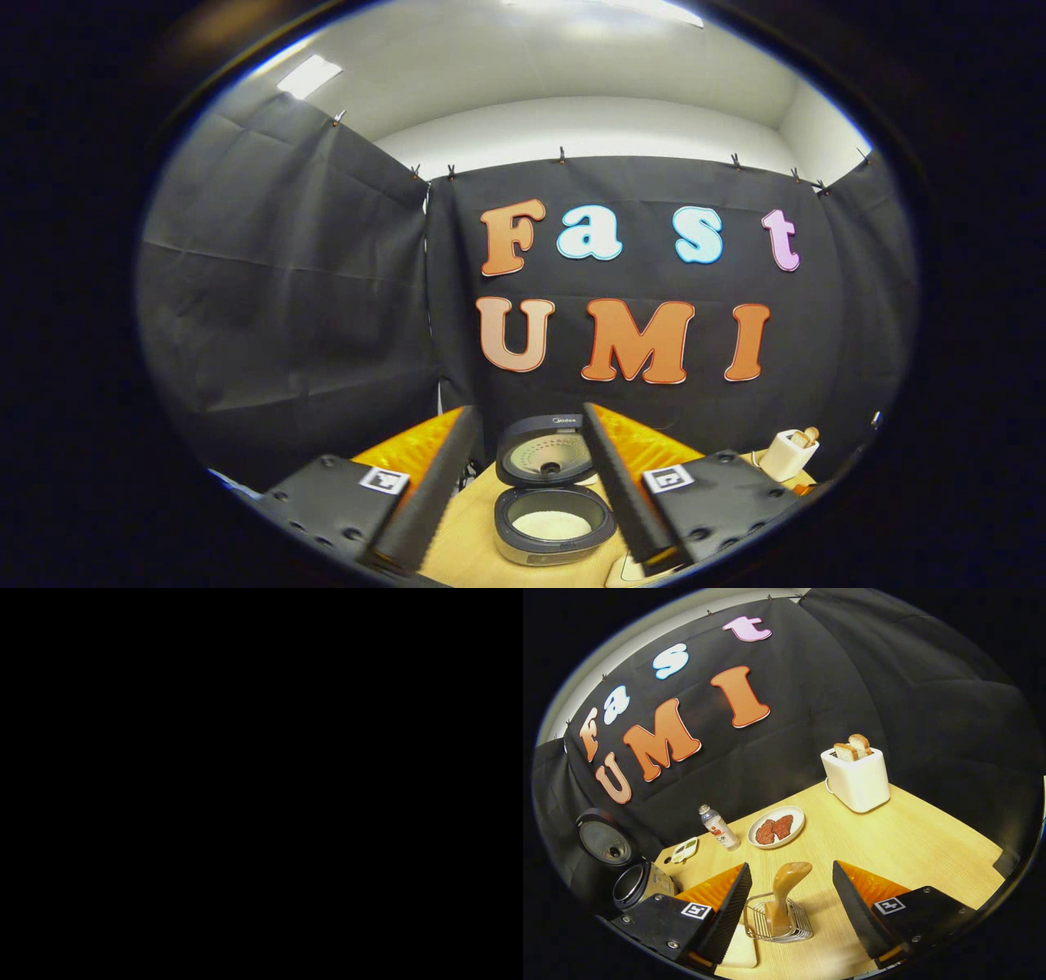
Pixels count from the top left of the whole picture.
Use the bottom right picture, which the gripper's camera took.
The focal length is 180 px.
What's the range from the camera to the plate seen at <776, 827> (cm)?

about 54cm

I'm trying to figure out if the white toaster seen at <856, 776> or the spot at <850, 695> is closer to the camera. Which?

the white toaster seen at <856, 776>

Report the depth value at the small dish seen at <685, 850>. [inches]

about 25in

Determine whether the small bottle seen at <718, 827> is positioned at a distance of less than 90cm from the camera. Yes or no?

yes

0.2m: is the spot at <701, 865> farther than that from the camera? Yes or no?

yes

